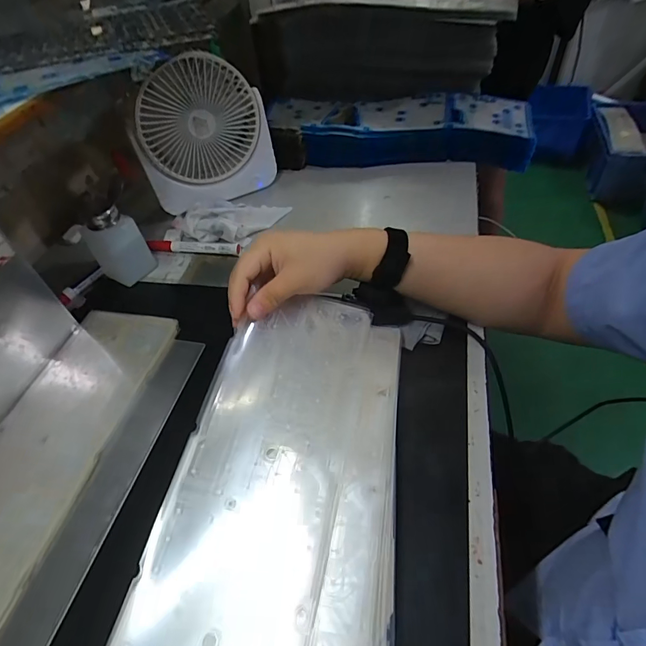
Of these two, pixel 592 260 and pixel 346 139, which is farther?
pixel 346 139

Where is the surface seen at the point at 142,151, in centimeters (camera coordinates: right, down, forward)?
(-24.9, -23.6, 55.1)

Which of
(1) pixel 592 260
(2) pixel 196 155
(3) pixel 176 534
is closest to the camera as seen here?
(3) pixel 176 534

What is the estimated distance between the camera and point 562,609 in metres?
0.378

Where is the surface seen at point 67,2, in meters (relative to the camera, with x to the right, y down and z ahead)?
(-0.398, -0.497, 0.621)

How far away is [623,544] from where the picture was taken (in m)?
0.304

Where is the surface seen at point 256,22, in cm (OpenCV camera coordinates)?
(-12.4, -55.7, 74.1)

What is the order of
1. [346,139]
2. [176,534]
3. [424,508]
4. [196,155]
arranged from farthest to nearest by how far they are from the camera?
1. [346,139]
2. [196,155]
3. [424,508]
4. [176,534]

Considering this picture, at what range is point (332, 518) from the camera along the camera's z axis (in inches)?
11.65

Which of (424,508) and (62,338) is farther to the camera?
(62,338)

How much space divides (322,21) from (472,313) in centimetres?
59.0

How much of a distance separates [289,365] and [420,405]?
13.2 cm

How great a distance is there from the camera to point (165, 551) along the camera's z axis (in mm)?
282

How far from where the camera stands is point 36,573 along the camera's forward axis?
31.7 centimetres

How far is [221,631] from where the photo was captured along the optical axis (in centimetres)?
25.8

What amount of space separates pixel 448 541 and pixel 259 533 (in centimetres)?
14.4

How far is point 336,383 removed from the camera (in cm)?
36.8

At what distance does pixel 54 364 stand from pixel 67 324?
4.8cm

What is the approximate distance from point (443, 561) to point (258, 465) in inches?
6.18

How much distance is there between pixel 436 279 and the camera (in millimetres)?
408

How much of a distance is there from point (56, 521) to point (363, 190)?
0.581m

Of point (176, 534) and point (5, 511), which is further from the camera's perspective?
point (5, 511)

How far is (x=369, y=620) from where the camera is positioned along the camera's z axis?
0.843 feet
